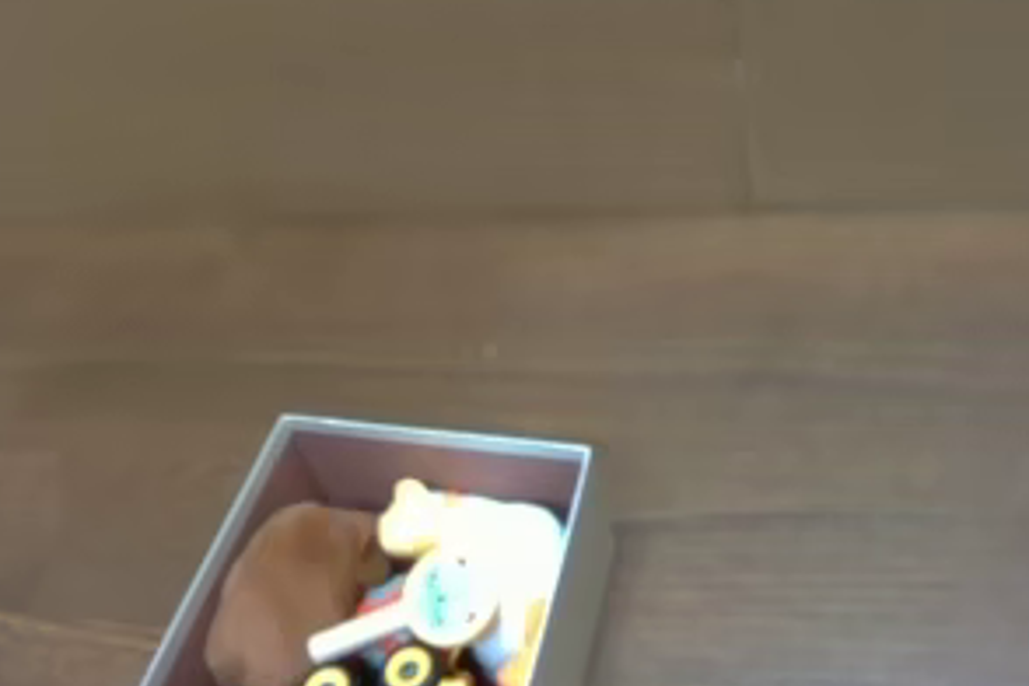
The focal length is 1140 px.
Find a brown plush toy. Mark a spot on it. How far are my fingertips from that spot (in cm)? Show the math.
Where the fingertips would meet: pixel (484, 597), depth ≈ 9.5 cm
Brown plush toy: pixel (306, 568), depth ≈ 60.2 cm
Ahead = object depth − fingertip depth = 60.2 − 9.5 = 50.7 cm
Right of the fingertips ≈ -9.6 cm
Down from the fingertips ≈ 17.1 cm
Total distance = √(ahead² + right² + down²) = √(50.7² + (-9.6)² + 17.1²) = 54.4 cm
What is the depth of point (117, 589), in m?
0.721
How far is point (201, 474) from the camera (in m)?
0.780
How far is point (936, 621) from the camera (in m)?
0.583
